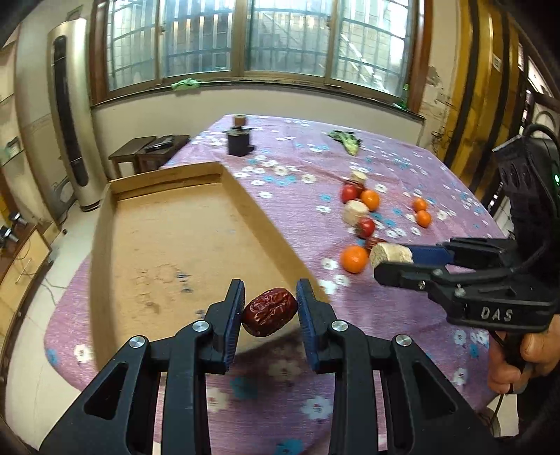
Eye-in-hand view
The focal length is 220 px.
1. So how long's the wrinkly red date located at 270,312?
3.1 centimetres
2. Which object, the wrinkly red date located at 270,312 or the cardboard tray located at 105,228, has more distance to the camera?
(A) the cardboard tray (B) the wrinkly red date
A
